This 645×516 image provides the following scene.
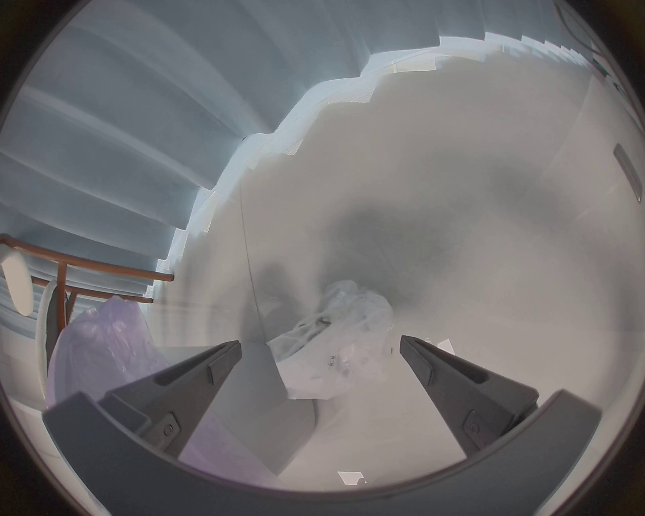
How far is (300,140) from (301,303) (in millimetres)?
313

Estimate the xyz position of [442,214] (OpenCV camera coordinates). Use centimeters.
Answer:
(13.2, -4.8, 16.4)

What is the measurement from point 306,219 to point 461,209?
20.0 cm

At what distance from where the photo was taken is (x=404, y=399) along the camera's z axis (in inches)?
5.49

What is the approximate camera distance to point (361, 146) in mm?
237

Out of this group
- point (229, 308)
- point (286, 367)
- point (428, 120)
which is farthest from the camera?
point (229, 308)

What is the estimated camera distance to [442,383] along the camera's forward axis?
0.053m

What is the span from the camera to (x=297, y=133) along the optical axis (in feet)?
1.064

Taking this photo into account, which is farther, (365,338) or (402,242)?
(402,242)

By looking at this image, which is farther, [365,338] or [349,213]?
[349,213]

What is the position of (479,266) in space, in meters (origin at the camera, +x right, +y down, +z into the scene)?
(0.157, 0.009, 0.136)

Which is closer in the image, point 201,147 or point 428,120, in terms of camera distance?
point 428,120

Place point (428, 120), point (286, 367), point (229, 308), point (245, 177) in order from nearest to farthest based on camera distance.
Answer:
point (286, 367), point (428, 120), point (229, 308), point (245, 177)

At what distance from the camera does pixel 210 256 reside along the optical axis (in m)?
0.373

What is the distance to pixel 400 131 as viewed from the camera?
209 millimetres

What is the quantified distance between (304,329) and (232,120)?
0.444 m

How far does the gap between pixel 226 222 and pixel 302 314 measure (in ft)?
0.945

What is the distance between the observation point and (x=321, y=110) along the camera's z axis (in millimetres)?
308

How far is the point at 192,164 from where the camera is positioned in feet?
0.980

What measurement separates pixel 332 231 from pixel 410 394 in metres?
0.212

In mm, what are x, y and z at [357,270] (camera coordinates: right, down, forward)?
(41, 14, 199)

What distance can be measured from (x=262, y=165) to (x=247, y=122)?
10.1cm

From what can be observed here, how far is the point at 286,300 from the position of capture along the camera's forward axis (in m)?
0.237
